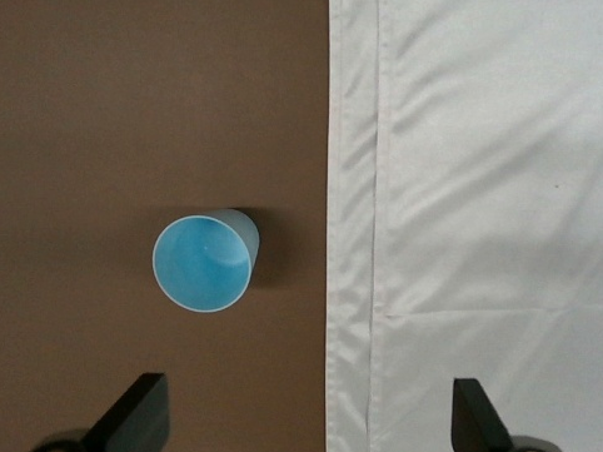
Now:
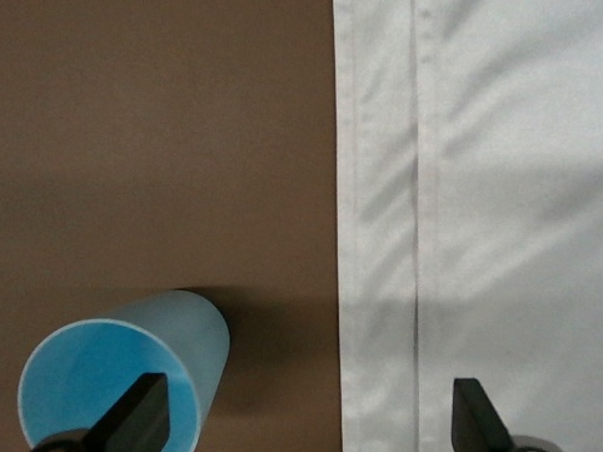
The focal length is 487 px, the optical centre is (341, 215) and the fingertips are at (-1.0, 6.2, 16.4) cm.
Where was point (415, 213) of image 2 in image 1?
[375, 166]
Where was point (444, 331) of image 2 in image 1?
[390, 238]
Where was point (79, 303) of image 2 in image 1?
[167, 216]
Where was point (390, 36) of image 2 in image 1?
[364, 57]
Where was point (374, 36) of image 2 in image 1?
[354, 57]
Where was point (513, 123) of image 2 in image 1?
[437, 113]
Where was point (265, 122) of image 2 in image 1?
[284, 105]
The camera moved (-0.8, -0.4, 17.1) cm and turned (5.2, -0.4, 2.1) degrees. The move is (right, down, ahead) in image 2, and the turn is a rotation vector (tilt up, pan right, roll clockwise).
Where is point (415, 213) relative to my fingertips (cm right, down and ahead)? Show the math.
In image 1: (375, 166)
Lens distortion: small
Without the rotation = (375, 166) rotated by (-5.2, 0.4, -2.1) degrees = (377, 209)
Disparity in x = 377 - 415 = -38 px
Pixels from centre = 377 - 341 = 36 px
Depth = (focal length * move right - pixels from centre * move ahead) / disparity = (487 * (-0.8) - 36 * 17.1) / (-38) = (-389.6 - 615.6) / (-38) = -1005.2 / (-38) = 26.5 cm
Right of the camera = (x - centre x) * depth / focal length = (415 - 341) * 26.5 / 487 = 4.0 cm
Down from the camera = (y - centre y) * depth / focal length = (213 - 215) * 26.5 / 487 = -0.1 cm
Offset = (right, down, depth) - fingertips = (4.0, -0.1, 26.5) - (-1.0, 6.2, 16.4) = (5.0, -6.3, 10.1) cm
Between the fingers? no
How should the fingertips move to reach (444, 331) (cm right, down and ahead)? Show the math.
In image 1: (390, 238)
Lens distortion: small
Without the rotation = (390, 238) rotated by (-5.2, 0.4, -2.1) degrees = (395, 281)
Disparity in y = 281 - 331 = -50 px
Pixels from centre = 281 - 215 = 66 px
Depth = (focal length * move down - pixels from centre * move ahead) / disparity = (487 * (-0.4) - 66 * 17.1) / (-50) = (-194.8 - 1128.6) / (-50) = -1323.4 / (-50) = 26.5 cm
Right of the camera = (x - centre x) * depth / focal length = (444 - 341) * 26.5 / 487 = 5.6 cm
Down from the camera = (y - centre y) * depth / focal length = (331 - 215) * 26.5 / 487 = 6.3 cm
Offset = (right, down, depth) - fingertips = (5.6, 6.3, 26.5) - (-1.0, 6.2, 16.4) = (6.6, 0.1, 10.1) cm
Between the fingers? no
